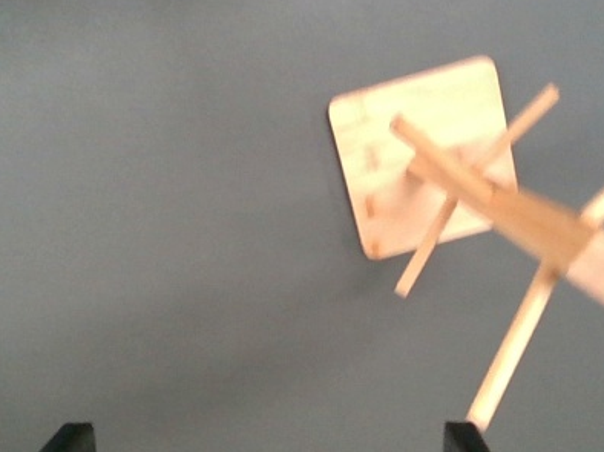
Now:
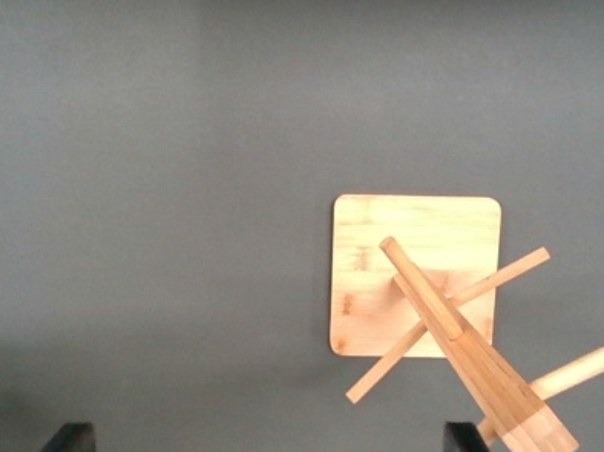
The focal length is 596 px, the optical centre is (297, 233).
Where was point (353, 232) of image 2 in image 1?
[354, 134]
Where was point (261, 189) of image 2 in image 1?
[251, 119]
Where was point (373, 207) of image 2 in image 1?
[367, 103]
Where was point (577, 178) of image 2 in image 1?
[564, 12]
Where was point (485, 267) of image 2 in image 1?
[494, 130]
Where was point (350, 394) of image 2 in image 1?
[398, 290]
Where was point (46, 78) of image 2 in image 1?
[4, 73]
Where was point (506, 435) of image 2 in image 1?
[569, 270]
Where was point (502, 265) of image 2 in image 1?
[511, 122]
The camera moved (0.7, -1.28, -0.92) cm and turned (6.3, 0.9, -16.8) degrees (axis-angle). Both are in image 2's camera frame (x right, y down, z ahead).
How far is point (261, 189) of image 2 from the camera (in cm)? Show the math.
Match in image 1: (251, 119)
Lens distortion: small
With the camera's turn undone = (251, 119) rotated by (-6.3, -0.9, 16.8) degrees = (267, 175)
Shift in y = 175 - 189 = -14 px
Pixels from centre = 175 - 233 = -58 px
Depth = (focal length * move down - pixels from centre * move ahead) / shift = (596 * (-1.28) - (-58) * (-0.92)) / (-14) = (-762.88 - 53.36) / (-14) = -816.24 / (-14) = 58.3 cm
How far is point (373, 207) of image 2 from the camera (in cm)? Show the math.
Match in image 1: (367, 103)
Lens distortion: small
With the camera's turn undone = (367, 103) rotated by (-6.3, -0.9, 16.8) degrees = (381, 193)
Shift in y = 193 - 207 = -14 px
Pixels from centre = 193 - 233 = -40 px
Depth = (focal length * move down - pixels from centre * move ahead) / shift = (596 * (-1.28) - (-40) * (-0.92)) / (-14) = (-762.88 - 36.8) / (-14) = -799.68 / (-14) = 57.1 cm
